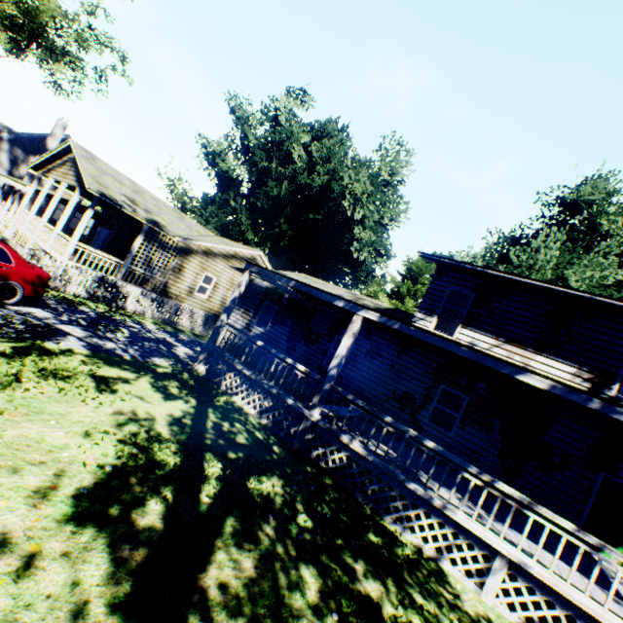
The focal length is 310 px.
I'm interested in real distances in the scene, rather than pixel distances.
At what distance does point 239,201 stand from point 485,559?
50048mm

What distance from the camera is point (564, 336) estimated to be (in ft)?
34.8

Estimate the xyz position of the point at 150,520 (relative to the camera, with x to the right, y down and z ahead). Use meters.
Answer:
(-2.11, 2.74, 4.08)

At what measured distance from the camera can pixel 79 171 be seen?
1653 centimetres

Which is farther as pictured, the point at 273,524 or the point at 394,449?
the point at 394,449

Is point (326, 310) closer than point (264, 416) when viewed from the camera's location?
No

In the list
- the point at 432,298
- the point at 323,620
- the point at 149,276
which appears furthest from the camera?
the point at 149,276

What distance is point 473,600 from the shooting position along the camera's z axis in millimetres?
5820

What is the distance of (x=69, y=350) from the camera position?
791cm

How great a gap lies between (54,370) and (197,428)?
3211mm

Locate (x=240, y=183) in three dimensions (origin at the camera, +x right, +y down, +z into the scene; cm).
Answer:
(-1243, -2255, 5488)

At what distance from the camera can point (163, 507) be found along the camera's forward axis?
4391 mm

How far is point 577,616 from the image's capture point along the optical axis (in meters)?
5.40

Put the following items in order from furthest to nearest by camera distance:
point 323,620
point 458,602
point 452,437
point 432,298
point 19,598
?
point 432,298 > point 452,437 > point 458,602 > point 323,620 > point 19,598

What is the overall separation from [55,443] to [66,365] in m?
3.14

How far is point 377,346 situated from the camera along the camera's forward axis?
538 inches

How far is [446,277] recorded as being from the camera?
42.9 ft

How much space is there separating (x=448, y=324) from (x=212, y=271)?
48.5 feet

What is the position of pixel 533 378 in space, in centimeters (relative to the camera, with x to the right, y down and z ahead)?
(467, 140, 655)

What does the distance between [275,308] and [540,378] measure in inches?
511

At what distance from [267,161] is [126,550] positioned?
52.4m

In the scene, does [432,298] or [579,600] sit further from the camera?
[432,298]

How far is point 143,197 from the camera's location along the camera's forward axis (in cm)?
1870
